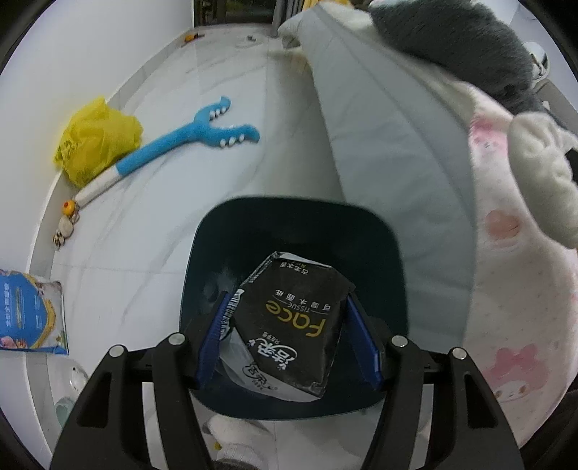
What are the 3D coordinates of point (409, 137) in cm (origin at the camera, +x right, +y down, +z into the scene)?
(13.6, -11.4, 20.3)

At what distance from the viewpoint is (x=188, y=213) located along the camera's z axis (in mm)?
523

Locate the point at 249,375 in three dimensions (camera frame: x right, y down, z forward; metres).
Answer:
(-0.016, 0.058, 0.081)

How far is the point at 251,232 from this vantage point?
0.28m

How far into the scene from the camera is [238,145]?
63.3 cm

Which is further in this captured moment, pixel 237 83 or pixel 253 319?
pixel 237 83

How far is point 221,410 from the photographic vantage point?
0.14 m

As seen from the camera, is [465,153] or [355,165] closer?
[465,153]

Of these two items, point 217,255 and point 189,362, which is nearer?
point 189,362

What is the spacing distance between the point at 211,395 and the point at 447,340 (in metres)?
0.21

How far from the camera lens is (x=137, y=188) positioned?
53.2cm

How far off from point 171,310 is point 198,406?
21.7 cm

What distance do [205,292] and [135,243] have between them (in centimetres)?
39.4

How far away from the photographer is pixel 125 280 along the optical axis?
0.43 meters

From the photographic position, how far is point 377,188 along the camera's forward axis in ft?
0.88

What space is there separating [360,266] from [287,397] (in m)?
0.24

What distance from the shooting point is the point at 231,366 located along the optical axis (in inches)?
3.28

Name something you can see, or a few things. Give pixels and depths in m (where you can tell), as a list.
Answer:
- yellow plastic bag [96,139]
- blue plush grabber toy [188,139]: 0.600 m
- black tissue pack [289,318]: 0.101 m
- pink patterned blanket [506,289]
- grey plush [452,40]
- dark blue bin [289,204]: 0.244 m
